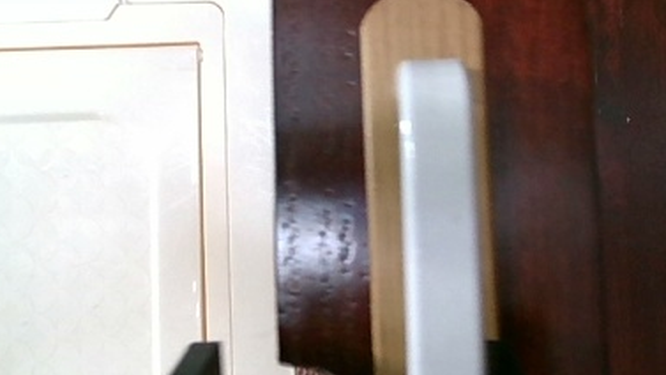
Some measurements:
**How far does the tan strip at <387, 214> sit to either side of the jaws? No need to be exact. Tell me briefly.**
About 11 millimetres to the right, I think.

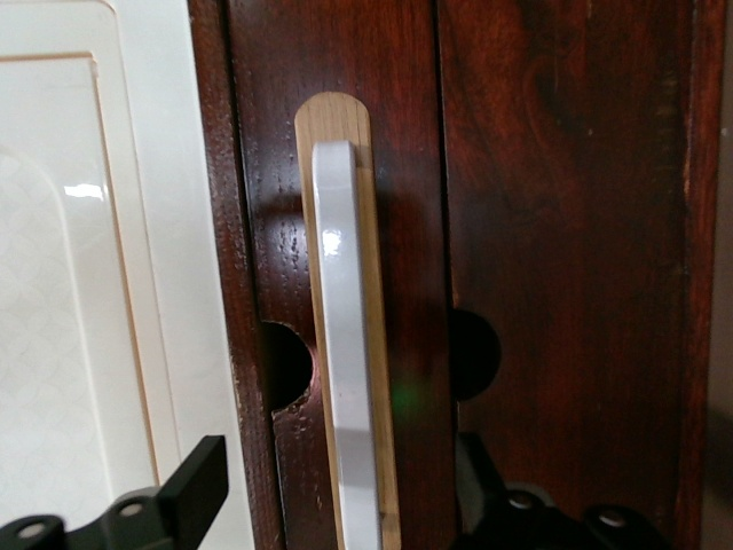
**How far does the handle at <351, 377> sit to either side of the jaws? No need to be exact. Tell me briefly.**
About 5 millimetres to the right, I think.

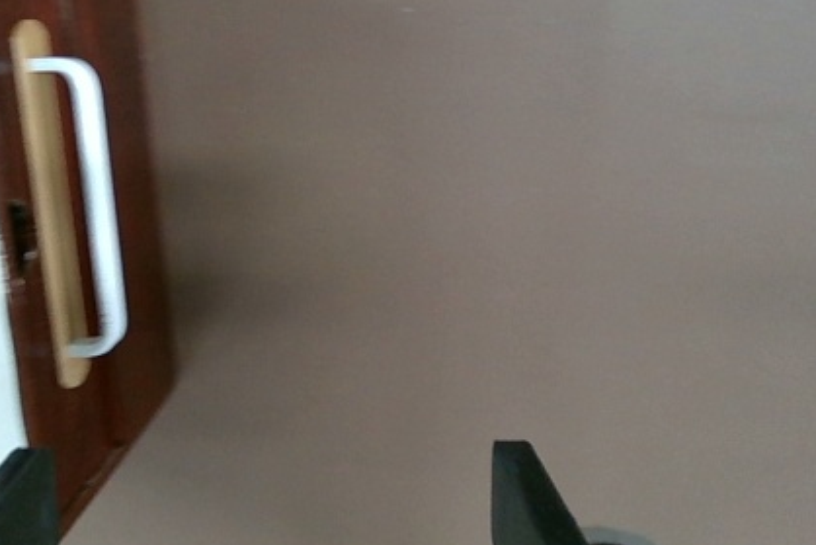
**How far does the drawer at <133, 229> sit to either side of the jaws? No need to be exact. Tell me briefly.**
About 118 millimetres to the left, I think.

